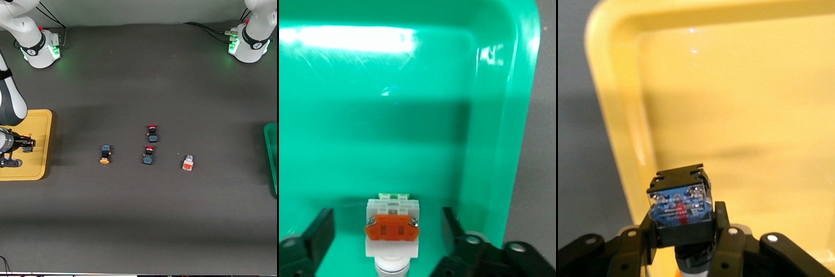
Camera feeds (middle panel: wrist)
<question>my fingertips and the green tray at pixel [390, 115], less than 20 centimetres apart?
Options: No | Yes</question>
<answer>Yes</answer>
